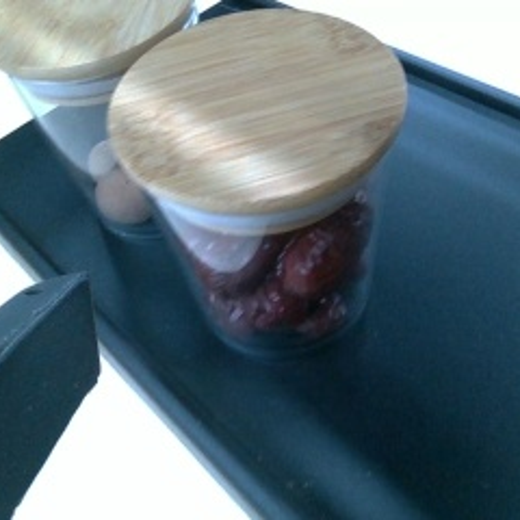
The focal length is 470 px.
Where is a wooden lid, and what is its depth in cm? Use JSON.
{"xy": [258, 102], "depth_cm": 10.3}
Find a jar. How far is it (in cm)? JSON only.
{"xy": [63, 44], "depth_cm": 12.7}
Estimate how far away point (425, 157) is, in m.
0.209
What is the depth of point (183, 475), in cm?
15.3
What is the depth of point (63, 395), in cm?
8.2
